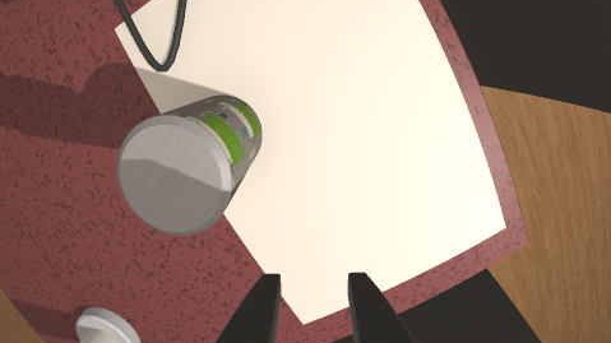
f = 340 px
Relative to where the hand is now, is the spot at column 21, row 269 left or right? Left
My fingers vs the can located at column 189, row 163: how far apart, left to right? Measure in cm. Left 6.1 centimeters
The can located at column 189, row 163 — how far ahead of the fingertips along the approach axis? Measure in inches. 1.1 inches
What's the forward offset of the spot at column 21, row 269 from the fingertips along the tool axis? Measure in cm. 15.0 centimeters
